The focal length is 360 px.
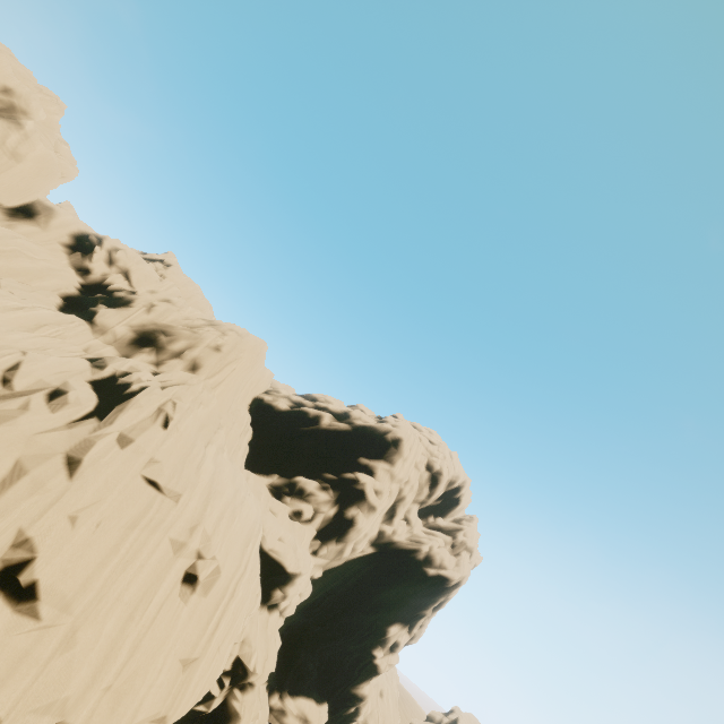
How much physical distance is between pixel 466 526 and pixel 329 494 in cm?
1945

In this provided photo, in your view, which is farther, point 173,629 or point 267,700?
point 267,700

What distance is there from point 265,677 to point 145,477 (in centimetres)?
1652

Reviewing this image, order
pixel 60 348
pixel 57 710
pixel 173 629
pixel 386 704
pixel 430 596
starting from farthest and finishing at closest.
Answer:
pixel 386 704, pixel 430 596, pixel 60 348, pixel 173 629, pixel 57 710

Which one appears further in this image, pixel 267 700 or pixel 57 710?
pixel 267 700

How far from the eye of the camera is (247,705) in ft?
69.6

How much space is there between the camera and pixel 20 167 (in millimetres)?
28078

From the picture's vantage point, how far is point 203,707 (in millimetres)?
19906

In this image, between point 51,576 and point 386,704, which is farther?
point 386,704

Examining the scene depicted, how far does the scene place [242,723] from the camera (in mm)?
20453

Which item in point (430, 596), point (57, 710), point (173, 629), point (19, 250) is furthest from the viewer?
point (430, 596)

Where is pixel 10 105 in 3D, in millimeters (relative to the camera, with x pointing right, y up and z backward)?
(-22818, 16645, -23516)

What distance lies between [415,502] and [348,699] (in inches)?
865

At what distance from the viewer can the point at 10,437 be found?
41.0 ft

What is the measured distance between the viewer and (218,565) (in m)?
15.9

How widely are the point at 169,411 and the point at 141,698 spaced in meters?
10.6

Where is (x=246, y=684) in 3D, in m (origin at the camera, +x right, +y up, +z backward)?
(-6.89, -19.20, -21.52)

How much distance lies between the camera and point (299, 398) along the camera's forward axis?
37.8m

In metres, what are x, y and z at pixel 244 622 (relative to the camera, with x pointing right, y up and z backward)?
(-6.24, -13.89, -19.28)

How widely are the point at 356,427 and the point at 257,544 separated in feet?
55.7

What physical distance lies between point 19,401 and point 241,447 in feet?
47.9

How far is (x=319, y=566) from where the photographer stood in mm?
30547

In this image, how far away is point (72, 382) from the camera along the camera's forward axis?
53.8ft
